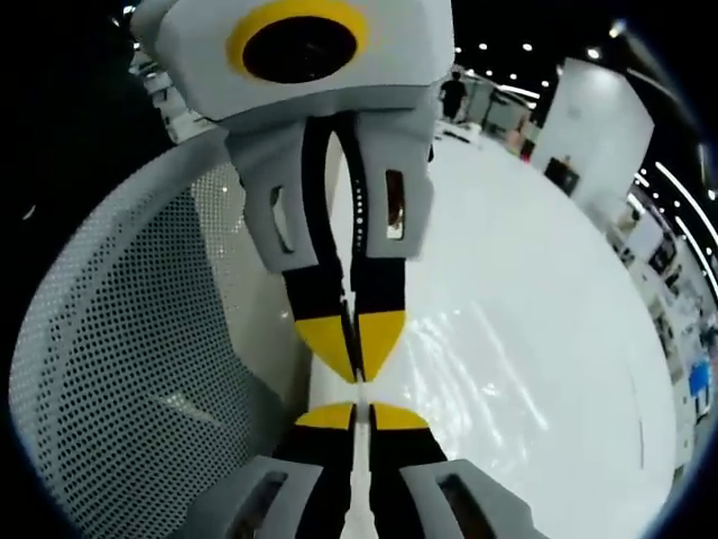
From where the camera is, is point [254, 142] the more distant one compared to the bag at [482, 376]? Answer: no
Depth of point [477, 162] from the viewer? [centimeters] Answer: approximately 68.5 cm
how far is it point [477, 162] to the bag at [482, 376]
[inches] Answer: approximately 30.8 in
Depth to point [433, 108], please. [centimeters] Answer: approximately 6.7 cm
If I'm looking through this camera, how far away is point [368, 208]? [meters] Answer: approximately 0.092 m
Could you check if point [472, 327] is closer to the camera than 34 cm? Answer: yes
